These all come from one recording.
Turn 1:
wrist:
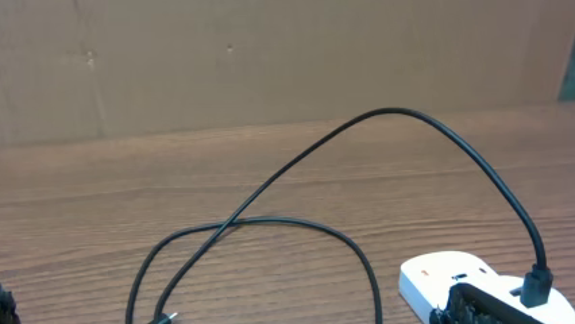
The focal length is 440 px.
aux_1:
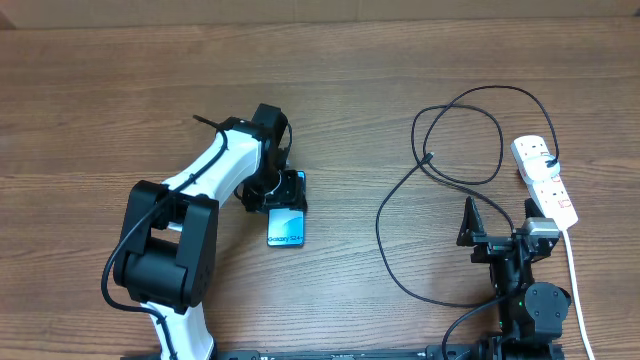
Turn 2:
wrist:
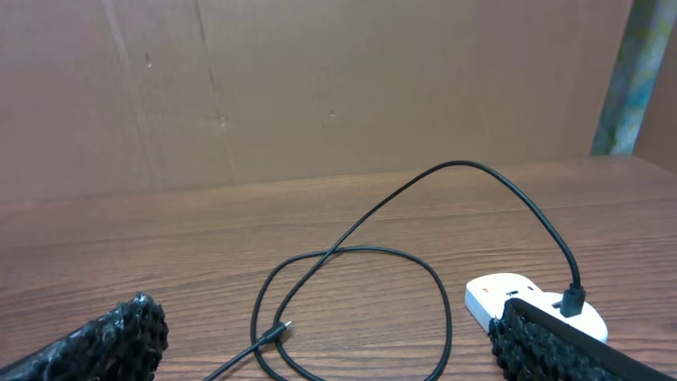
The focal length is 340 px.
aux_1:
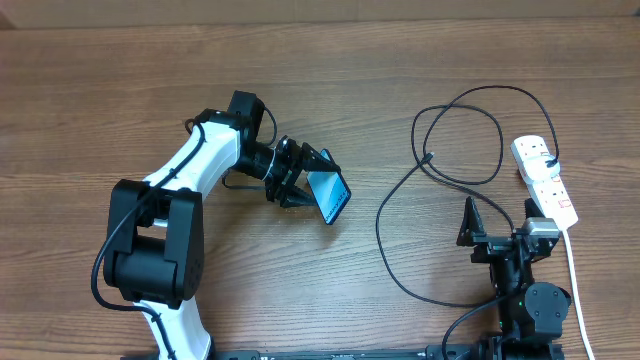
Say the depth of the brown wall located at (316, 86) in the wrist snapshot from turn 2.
approximately 574 mm
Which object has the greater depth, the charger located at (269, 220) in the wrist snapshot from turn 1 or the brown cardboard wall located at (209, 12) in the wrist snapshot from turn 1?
the brown cardboard wall
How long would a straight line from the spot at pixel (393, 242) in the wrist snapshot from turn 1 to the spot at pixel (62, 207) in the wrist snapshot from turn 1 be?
approximately 341 mm
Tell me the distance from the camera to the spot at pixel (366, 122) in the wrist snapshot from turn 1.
approximately 626 mm
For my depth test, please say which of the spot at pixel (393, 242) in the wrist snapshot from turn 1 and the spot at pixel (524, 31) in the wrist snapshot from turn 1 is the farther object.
the spot at pixel (524, 31) in the wrist snapshot from turn 1
